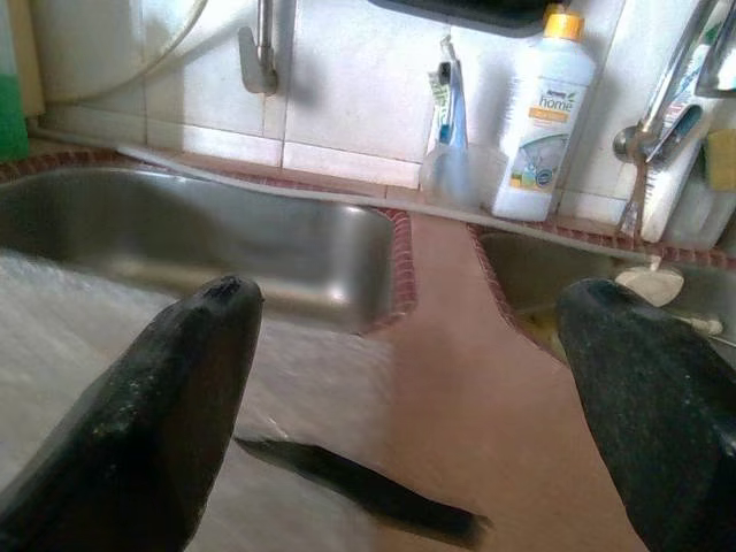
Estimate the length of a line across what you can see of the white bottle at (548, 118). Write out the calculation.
Real size: about 7.7 cm
Edges: (509, 106), (573, 127)
Size in pixels = sqrt((573 - 509)^2 + (127 - 106)^2) = 67 px
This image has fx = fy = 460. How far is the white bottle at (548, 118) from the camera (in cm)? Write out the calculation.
Depth = focal length * real size / size in pixels = 460 * 7.7 / 67 = 52.9 cm
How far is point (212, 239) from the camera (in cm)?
58.9
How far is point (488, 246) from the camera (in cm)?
54.8
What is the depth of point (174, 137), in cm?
63.2
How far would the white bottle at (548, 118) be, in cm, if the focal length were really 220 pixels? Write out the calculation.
Depth = focal length * real size / size in pixels = 220 * 7.7 / 67 = 25.3 cm
